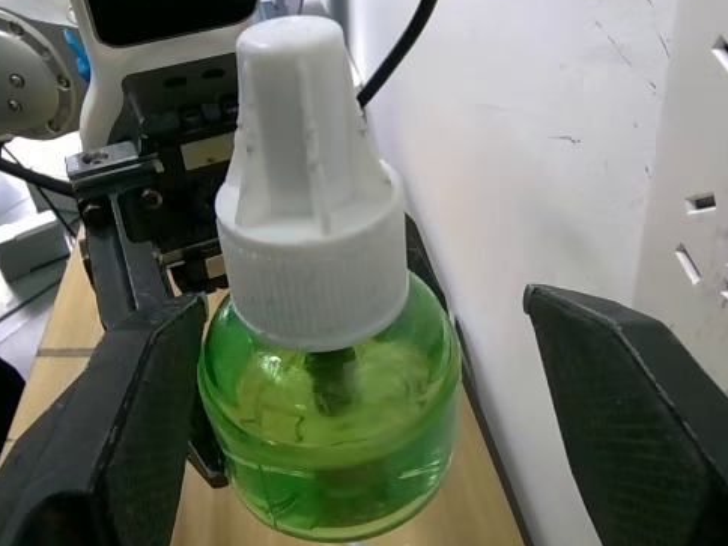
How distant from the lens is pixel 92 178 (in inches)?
5.96

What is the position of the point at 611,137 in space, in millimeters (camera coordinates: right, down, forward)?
(86, -47, 208)

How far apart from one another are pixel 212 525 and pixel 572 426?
31.0 cm

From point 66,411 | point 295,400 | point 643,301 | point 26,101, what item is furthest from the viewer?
point 26,101

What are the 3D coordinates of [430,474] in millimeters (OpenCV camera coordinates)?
(12, 36, 109)

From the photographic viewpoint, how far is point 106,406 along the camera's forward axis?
0.066 meters

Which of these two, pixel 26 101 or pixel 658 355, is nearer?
pixel 658 355

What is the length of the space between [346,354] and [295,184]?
0.030 m

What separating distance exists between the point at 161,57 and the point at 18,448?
11.7 centimetres

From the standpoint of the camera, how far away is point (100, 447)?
0.198 ft

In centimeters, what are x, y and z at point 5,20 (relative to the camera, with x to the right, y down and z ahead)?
(-14.2, -10.0, 21.6)

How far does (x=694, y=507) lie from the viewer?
6.5 cm

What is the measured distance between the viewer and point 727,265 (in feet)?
0.393

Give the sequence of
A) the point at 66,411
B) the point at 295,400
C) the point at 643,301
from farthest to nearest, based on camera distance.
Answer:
the point at 643,301 → the point at 295,400 → the point at 66,411

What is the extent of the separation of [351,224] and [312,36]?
0.025m

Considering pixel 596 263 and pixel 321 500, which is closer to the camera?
pixel 321 500

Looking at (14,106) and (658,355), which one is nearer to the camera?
(658,355)

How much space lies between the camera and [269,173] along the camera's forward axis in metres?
0.080

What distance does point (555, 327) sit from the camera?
0.099 meters

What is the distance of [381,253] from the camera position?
0.086 m

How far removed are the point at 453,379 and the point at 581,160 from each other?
0.155 meters

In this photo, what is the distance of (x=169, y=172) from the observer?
161 mm
